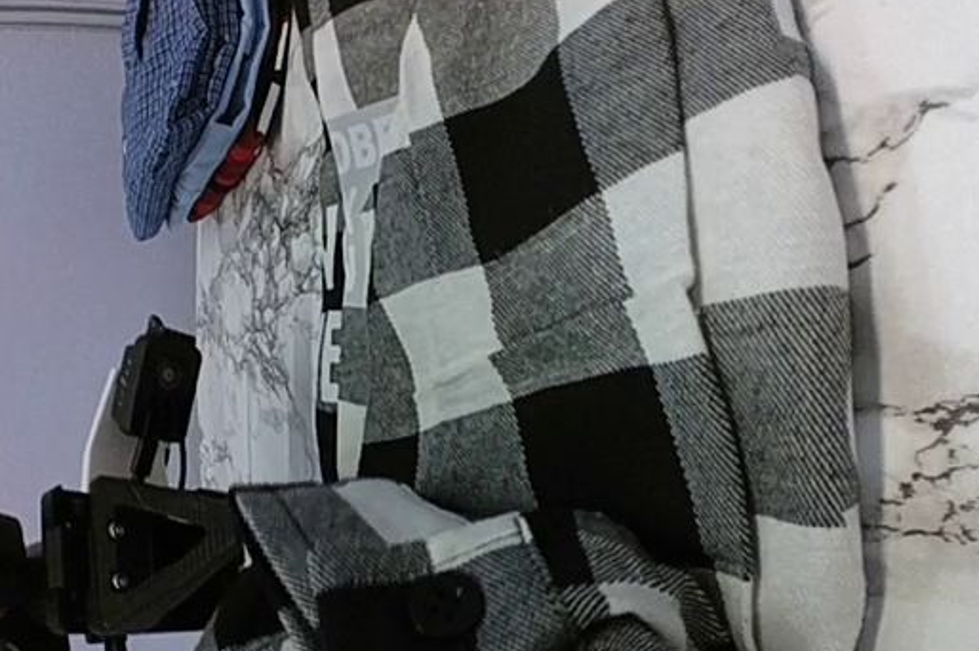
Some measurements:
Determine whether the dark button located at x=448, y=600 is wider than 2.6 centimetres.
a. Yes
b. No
b.

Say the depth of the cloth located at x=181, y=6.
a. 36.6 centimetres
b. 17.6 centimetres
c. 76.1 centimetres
a.

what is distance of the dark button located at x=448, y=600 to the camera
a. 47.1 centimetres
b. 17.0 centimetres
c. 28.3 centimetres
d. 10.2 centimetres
d.

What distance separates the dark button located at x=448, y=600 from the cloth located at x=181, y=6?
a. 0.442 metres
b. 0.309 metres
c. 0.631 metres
a.

